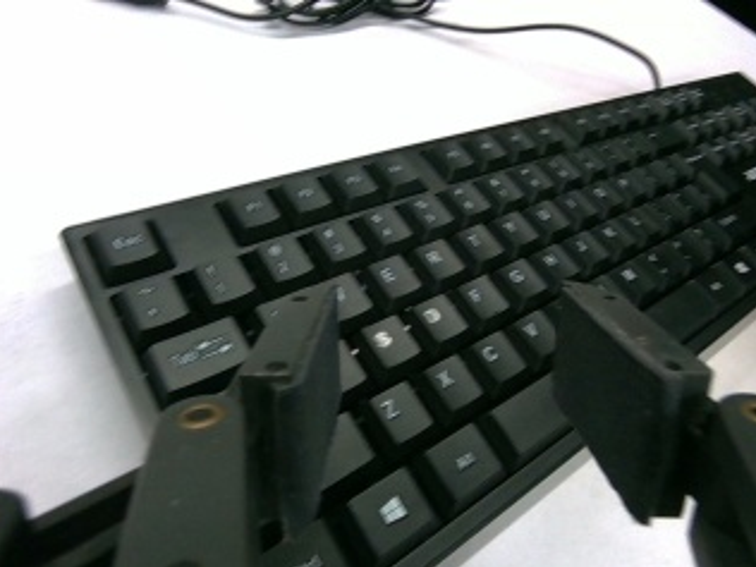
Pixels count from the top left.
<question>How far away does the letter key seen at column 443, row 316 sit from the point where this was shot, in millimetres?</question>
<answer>That's 161mm.</answer>
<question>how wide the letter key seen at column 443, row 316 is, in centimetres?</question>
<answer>Roughly 1.6cm.</answer>
